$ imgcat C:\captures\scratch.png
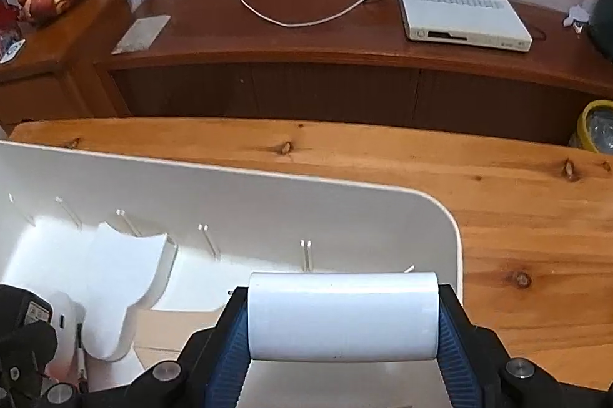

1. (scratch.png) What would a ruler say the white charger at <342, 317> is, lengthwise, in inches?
2.0 in
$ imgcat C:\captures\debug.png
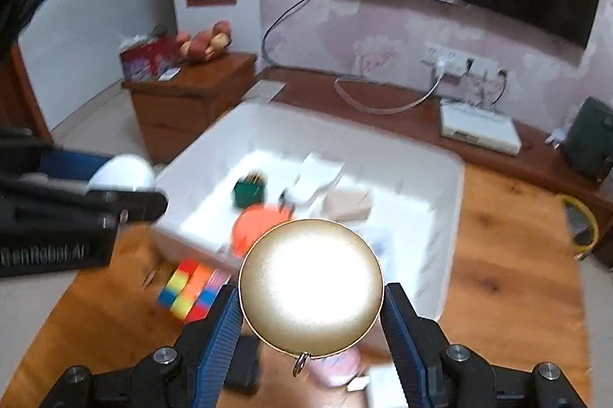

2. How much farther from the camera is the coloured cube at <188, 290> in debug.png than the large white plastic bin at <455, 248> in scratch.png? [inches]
5.1 in
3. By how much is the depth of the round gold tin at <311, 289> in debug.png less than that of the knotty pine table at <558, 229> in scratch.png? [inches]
5.5 in
